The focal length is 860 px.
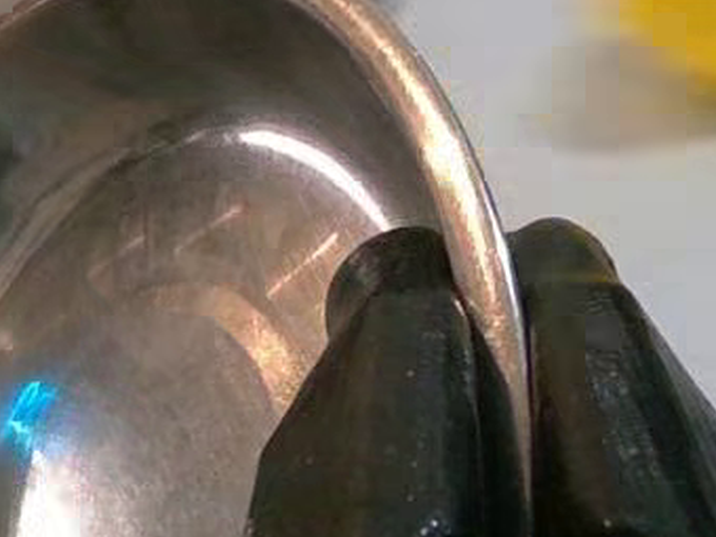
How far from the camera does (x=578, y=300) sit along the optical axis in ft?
0.241

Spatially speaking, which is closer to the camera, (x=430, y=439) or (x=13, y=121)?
(x=430, y=439)

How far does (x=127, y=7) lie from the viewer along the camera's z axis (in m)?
0.139

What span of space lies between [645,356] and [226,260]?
92mm

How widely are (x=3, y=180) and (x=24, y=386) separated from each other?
0.136 feet

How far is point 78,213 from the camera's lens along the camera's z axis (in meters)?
0.175

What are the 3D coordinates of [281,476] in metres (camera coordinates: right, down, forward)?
(-0.006, 0.016, 0.067)

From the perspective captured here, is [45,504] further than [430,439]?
Yes

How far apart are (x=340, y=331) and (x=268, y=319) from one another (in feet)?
0.199

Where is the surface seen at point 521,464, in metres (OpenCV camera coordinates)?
(0.013, 0.016, 0.069)

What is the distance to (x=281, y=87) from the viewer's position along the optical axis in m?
0.136

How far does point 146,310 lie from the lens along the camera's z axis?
157 mm

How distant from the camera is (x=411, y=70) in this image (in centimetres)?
9.2

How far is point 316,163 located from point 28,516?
8.4 cm

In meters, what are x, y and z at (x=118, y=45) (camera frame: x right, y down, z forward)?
(-0.041, -0.039, 0.149)

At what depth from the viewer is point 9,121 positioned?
0.168 meters

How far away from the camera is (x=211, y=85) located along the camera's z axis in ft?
0.483

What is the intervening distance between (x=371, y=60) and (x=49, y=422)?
0.345 ft

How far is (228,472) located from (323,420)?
0.072 metres

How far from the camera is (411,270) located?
0.083 m
